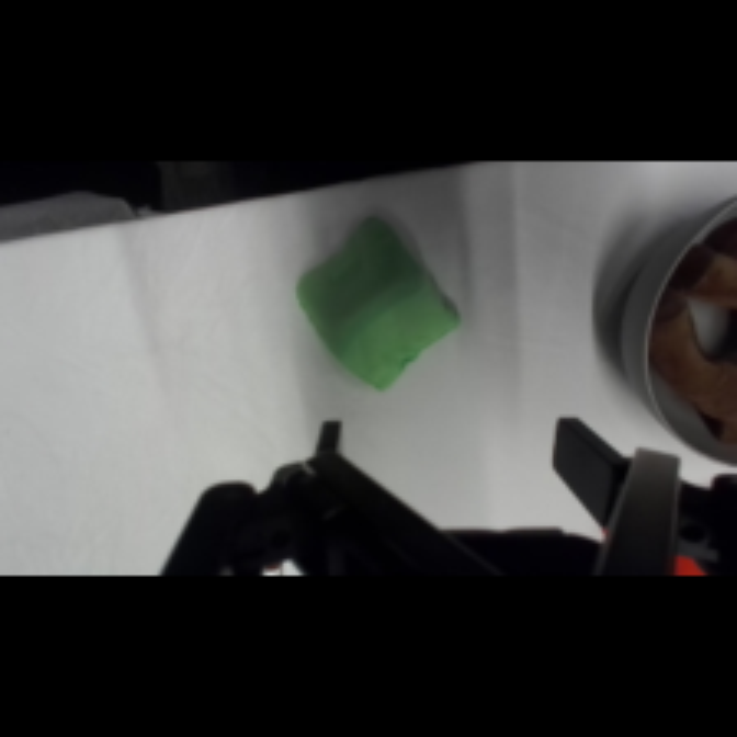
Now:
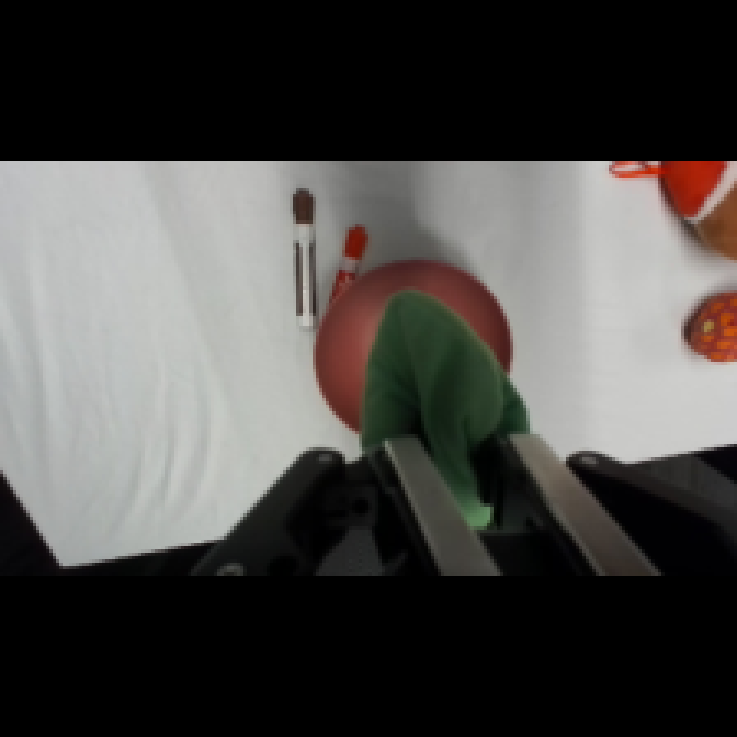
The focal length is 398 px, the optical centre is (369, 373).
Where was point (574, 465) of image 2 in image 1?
on the gripper
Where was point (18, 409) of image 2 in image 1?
out of view
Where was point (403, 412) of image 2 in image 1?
moved
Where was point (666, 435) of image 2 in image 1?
out of view
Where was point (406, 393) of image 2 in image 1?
moved
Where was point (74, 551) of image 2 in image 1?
out of view
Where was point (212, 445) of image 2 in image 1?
out of view
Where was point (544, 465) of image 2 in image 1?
on the gripper
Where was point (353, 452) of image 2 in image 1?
out of view
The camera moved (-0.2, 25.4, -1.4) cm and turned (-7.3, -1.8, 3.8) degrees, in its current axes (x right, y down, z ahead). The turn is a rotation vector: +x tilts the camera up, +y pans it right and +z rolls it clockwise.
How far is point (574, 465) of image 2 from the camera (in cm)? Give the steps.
Match in image 1: it moves with the camera, so can't triangulate
Estimated depth ≈ 10.5 cm
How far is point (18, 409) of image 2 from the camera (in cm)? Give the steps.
Match in image 1: out of view, so can't triangulate
Estimated depth ≈ 43.3 cm
